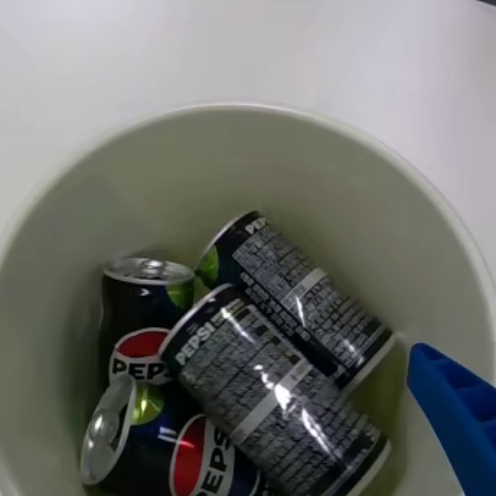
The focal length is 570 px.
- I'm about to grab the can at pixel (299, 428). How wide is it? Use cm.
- around 5.0 cm
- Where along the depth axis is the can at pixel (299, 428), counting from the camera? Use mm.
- around 244 mm
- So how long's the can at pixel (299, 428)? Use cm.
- around 10.8 cm
